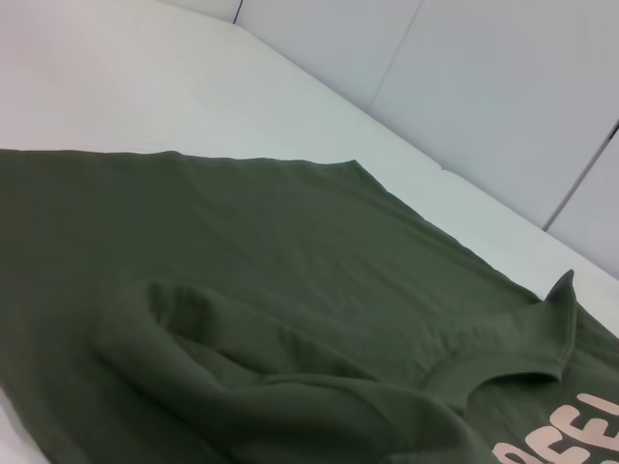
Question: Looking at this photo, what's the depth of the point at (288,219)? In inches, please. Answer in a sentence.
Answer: Measured from the camera, the point at (288,219) is 20.7 inches away.

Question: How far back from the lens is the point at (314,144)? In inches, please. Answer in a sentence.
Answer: The camera sees the point at (314,144) at a depth of 30.2 inches.

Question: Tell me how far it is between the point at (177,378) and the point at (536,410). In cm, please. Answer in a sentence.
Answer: The Euclidean distance from the point at (177,378) to the point at (536,410) measures 27.3 centimeters.

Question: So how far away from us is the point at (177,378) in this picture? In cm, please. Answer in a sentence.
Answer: Relative to the camera, the point at (177,378) sits at a depth of 28.1 centimeters.

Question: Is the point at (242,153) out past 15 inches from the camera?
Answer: Yes

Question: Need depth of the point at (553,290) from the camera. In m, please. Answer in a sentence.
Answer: The distance from the camera to the point at (553,290) is 0.596 meters.

